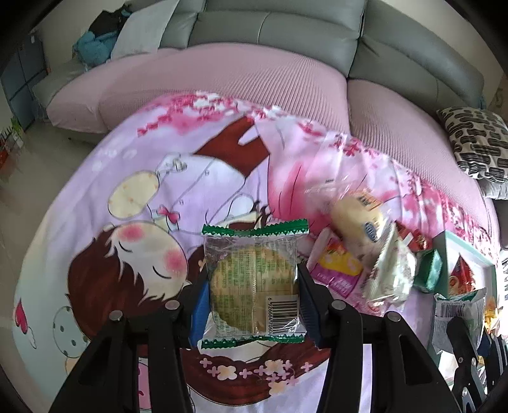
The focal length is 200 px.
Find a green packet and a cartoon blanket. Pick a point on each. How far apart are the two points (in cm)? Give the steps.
Green packet: at (251, 266), depth ≈ 10.2 cm
Cartoon blanket: at (119, 241), depth ≈ 16.4 cm
Gap in the image plane ≈ 13.6 cm
Depth gap = 16.4 - 10.2 = 6.2 cm
Straight-line distance = √(gap in the image plane² + depth gap²) = √(13.6² + 6.2²) = 14.9 cm
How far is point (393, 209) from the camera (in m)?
0.219
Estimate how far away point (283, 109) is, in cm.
32.8
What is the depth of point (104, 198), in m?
0.184
